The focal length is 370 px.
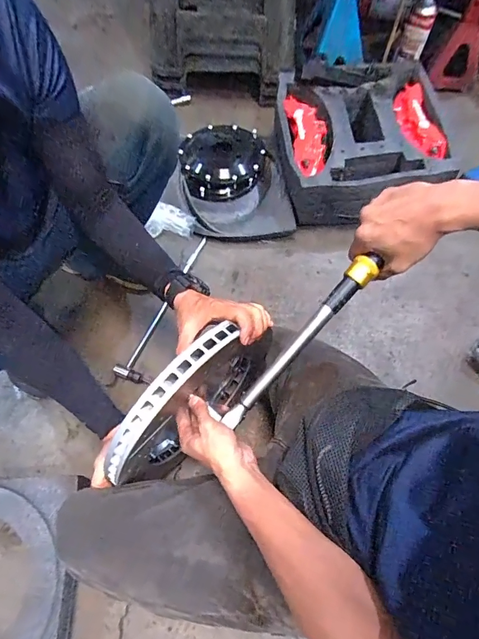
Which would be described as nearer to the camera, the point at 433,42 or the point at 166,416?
the point at 166,416

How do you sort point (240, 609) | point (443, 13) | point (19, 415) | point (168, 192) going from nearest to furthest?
point (240, 609) → point (19, 415) → point (168, 192) → point (443, 13)

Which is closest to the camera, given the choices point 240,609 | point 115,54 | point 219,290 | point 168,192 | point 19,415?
point 240,609

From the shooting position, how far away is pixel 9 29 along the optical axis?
522 millimetres

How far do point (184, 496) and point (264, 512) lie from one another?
0.143 meters

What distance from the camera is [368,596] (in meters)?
0.306

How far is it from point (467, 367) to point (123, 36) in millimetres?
1697

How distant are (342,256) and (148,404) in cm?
78.1

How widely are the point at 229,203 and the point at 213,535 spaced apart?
92.0 centimetres

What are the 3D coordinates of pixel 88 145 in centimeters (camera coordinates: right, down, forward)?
(-24.4, -27.1, 65.2)

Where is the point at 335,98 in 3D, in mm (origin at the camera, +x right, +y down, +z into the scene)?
(264, -584, 1127)

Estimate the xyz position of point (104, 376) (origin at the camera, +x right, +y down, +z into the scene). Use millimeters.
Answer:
(-318, 142, 855)

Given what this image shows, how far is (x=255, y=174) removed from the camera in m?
1.142

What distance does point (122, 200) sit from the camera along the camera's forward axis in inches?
27.88

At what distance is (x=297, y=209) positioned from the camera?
1.052 m

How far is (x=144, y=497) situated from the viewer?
19.10 inches

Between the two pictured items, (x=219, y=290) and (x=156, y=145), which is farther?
(x=219, y=290)

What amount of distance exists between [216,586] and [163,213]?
0.885 m

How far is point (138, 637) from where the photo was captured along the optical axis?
0.594 m

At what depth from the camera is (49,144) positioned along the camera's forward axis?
622 millimetres

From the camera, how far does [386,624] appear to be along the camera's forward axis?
0.284 metres

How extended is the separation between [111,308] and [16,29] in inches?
20.84

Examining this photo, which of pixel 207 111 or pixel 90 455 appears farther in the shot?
pixel 207 111
